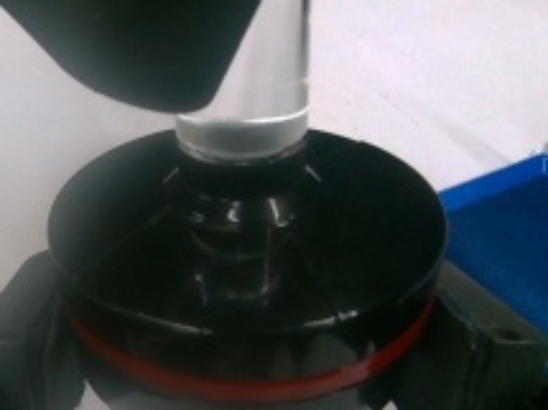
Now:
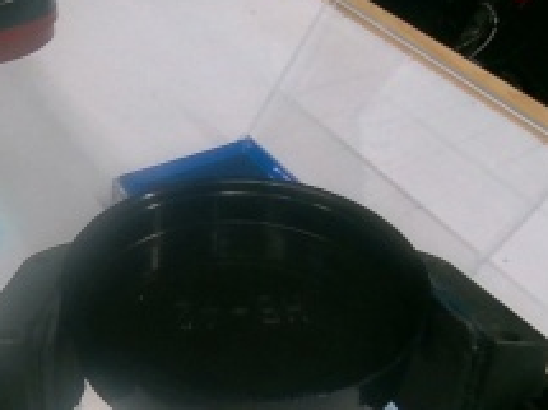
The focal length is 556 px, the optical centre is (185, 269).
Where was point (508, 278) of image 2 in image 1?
out of view
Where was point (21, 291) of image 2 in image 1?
on the gripper
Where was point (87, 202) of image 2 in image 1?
hidden
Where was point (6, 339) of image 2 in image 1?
on the gripper
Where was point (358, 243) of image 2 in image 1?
moved
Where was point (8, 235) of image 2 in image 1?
hidden
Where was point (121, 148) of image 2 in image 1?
hidden
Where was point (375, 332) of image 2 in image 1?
on the gripper
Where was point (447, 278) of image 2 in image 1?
on the gripper
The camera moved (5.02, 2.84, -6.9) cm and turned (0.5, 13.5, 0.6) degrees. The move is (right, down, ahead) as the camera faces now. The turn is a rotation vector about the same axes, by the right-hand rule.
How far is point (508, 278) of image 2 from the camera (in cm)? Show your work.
In image 1: out of view, so can't triangulate
Estimated depth: about 28.9 cm
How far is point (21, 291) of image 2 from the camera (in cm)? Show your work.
In image 1: it moves with the camera, so can't triangulate
Estimated depth: about 8.3 cm
